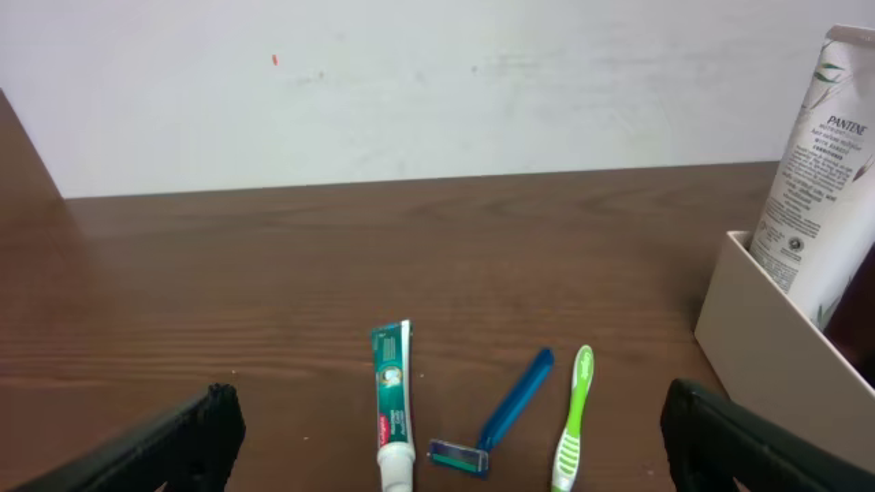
[request] Which horizontal and vertical shift centers the end effector on the toothbrush? [millimetres] A rough figure will do.
[reply] right 72 millimeters / down 146 millimeters
[request] How far is the Pantene tube seen at (815, 230) from the end of the gripper fingers? [millimetres] A rough figure will do.
[reply] 241 millimeters
[request] Camera distance of the toothbrush? [millimetres] A rough figure will do.
[reply] 250 millimeters
